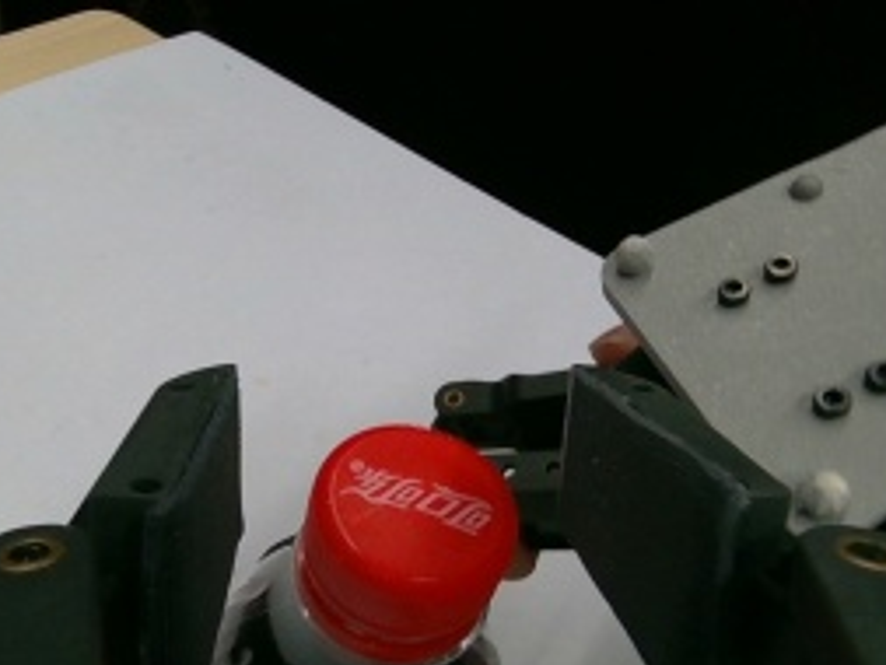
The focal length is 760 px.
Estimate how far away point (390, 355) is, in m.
0.402
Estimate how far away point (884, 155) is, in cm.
12.5
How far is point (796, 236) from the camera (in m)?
0.123
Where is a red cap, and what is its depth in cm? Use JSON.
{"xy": [404, 537], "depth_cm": 11.6}
